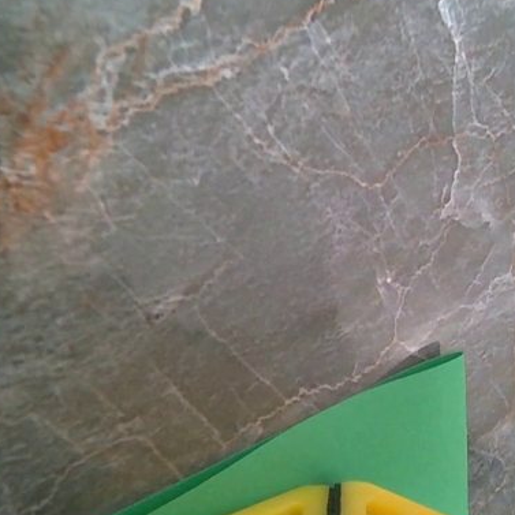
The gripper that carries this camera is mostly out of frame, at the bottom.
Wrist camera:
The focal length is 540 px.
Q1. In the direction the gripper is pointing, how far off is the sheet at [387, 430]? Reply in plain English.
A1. For the fingertips to be even with the sheet at [387, 430], the arm must advance 0.6 cm.

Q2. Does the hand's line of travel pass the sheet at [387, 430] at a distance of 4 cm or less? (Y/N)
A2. Y

